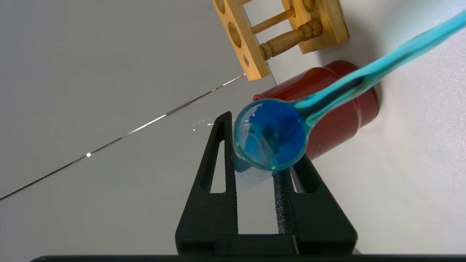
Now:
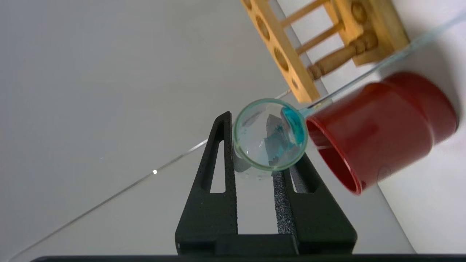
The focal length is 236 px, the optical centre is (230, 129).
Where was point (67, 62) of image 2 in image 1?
out of view
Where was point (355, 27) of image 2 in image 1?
[303, 14]
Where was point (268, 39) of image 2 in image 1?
[223, 13]
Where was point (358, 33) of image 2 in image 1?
[306, 20]
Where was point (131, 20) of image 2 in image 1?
out of view
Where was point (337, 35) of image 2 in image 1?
[287, 20]
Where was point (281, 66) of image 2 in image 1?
[234, 42]
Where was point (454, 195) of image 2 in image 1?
[370, 173]
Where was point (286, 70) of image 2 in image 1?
[238, 47]
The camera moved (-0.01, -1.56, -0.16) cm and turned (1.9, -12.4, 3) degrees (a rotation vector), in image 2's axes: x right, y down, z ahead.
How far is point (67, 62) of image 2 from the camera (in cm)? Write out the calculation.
In image 1: out of view, so can't triangulate
Depth by eye ≈ 39.5 cm
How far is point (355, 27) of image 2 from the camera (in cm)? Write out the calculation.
In image 1: (303, 14)
Lens distortion: small
Corrected for the turn = (303, 14) rotated by (-1.9, 12.4, -3) degrees = (355, 8)
Disparity in y = 8 - 27 = -19 px
Pixels from centre = 8 - 129 = -121 px
Depth = (focal length * move down - pixels from centre * move ahead) / disparity = (236 * (-1.56) - (-121) * (-0.16)) / (-19) = (-368.16 - 19.36) / (-19) = -387.52 / (-19) = 20.4 cm
